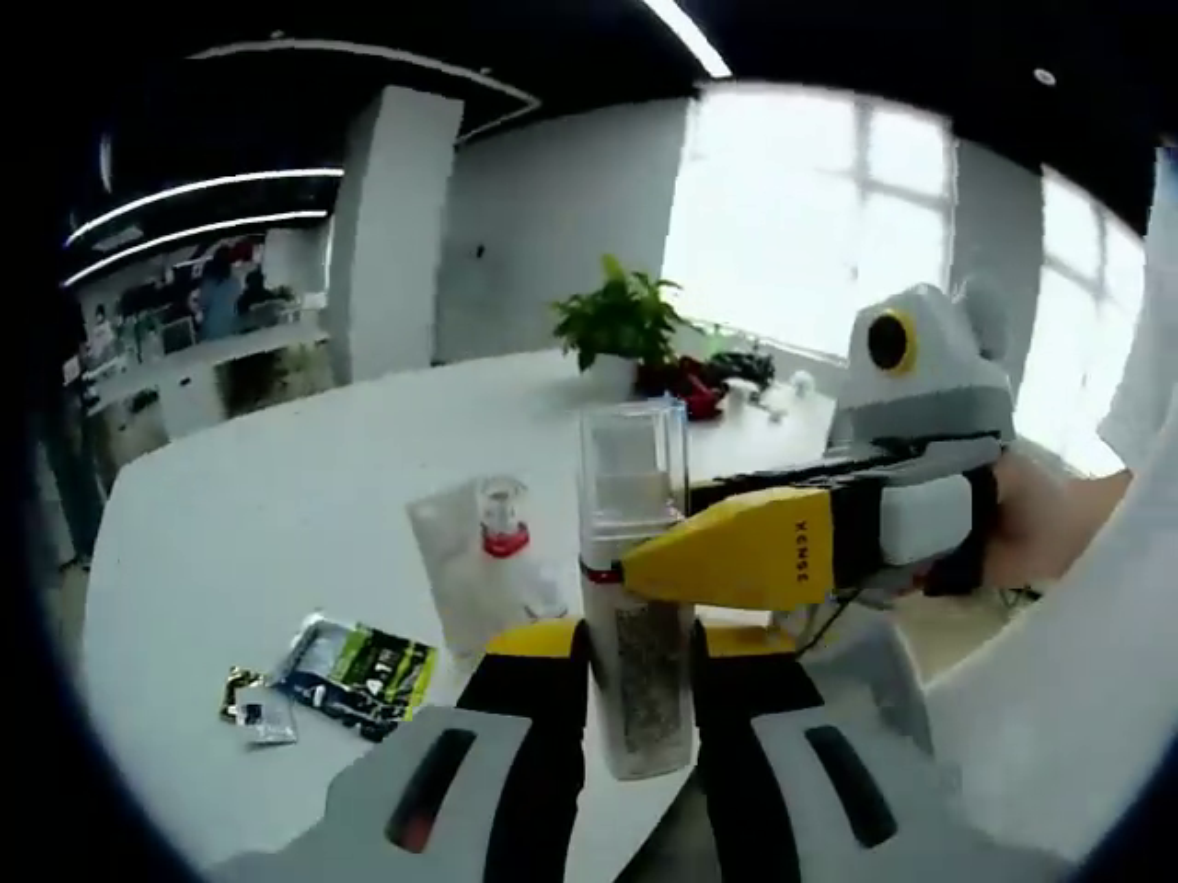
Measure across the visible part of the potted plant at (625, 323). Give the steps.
Real size ≈ 27.1 cm
Endpoints: (594, 291), (663, 363)
Apparent size = √((663 - 594)² + (363 - 291)²) = 100 px
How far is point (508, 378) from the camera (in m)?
1.149
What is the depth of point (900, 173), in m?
1.317
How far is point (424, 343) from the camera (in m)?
2.641
